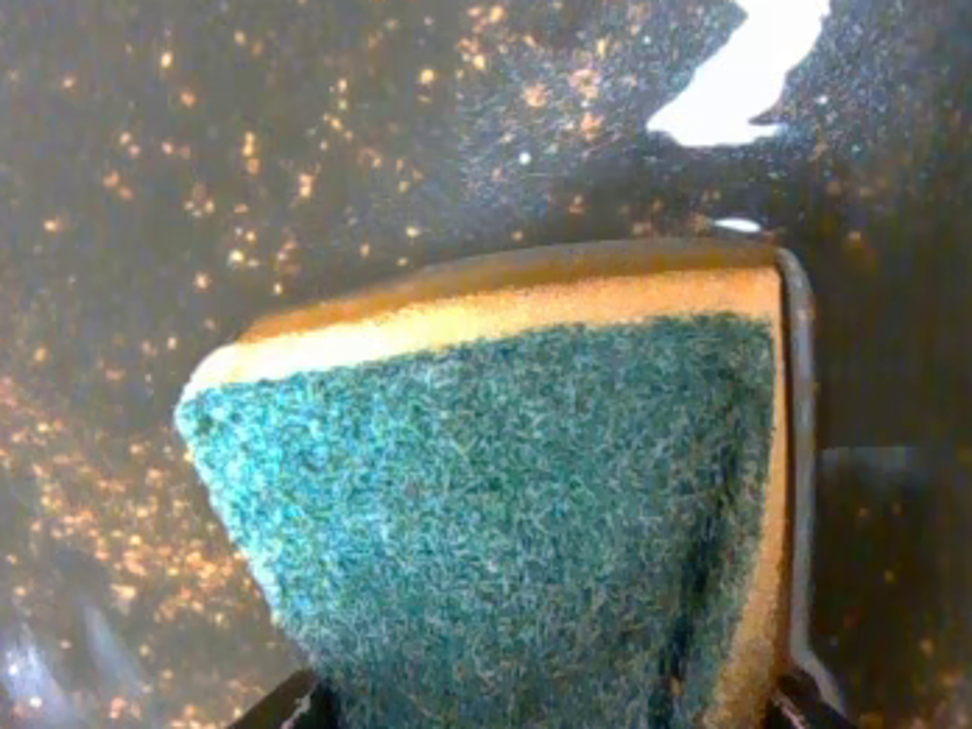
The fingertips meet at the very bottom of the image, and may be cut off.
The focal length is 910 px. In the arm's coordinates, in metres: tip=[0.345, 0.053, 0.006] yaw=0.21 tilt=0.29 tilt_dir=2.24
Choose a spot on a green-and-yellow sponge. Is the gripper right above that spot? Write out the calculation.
Green-and-yellow sponge: pixel (490, 506)
Spot straight below the gripper: (537, 722)
Offset right in the image ≈ -0.003 m
Offset up in the image ≈ 0.026 m
Image right, in the arm's axes = (cos(yaw), sin(yaw)) = (cos(0.21), sin(0.21)) = (0.978, 0.208)
Image up, in the arm's axes = (-sin(yaw), cos(yaw)) = (-0.208, 0.978)
Move = offset right * image right + offset up * image up = -0.003 * (0.978, 0.208) + 0.026 * (-0.208, 0.978) = (-0.008, 0.025) m
Target = tip + move = (0.345, 0.053) + (-0.008, 0.025) = (0.337, 0.078) m
Length of the move = sqrt((-0.008)^2 + 0.025^2) = 0.026 m
Lined up (within 0.02 m)? 0.026 >= 0.02, so no
